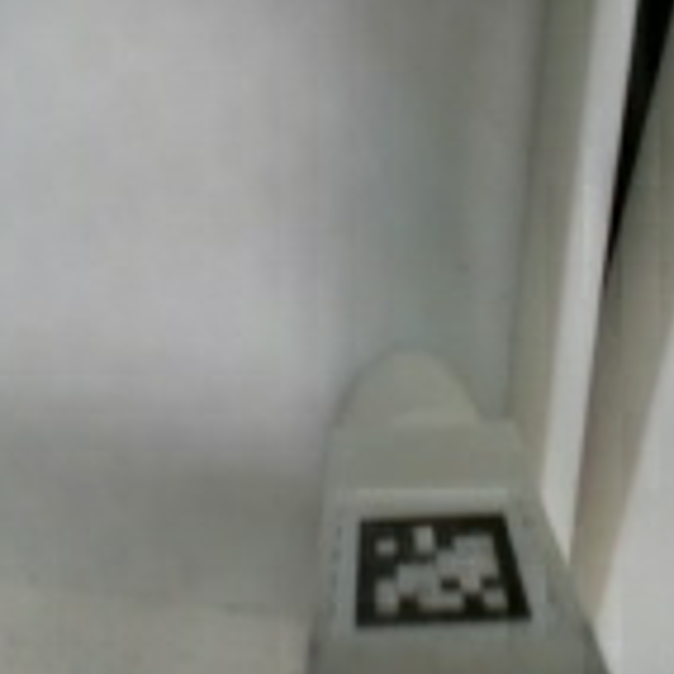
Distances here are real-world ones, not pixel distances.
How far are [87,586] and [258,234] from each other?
0.174ft

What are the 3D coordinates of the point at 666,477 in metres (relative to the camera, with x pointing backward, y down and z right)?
(-0.130, 0.014, 0.059)

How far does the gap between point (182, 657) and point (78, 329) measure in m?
0.041

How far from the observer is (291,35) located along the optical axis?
0.144 metres

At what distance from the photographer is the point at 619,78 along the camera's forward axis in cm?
11.9

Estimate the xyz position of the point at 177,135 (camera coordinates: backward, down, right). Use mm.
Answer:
(-146, -21, -30)

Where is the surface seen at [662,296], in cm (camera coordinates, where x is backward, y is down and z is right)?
(-13.1, -0.4, 5.9)

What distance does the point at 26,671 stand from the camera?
5.30 inches

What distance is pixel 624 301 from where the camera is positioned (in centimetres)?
14.2

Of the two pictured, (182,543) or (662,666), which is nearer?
(662,666)

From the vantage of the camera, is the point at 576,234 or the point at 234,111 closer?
the point at 576,234

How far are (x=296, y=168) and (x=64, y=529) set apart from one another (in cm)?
6.1

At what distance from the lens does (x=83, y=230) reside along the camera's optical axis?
147 millimetres

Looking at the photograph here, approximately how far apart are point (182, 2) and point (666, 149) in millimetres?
92

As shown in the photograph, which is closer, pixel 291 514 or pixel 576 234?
pixel 576 234

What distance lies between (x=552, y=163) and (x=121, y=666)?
0.094 metres

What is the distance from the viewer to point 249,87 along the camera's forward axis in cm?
14.5

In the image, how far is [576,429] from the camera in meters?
0.127

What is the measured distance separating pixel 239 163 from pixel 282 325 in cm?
1.9

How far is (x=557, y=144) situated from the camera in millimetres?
133

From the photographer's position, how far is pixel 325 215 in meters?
0.148
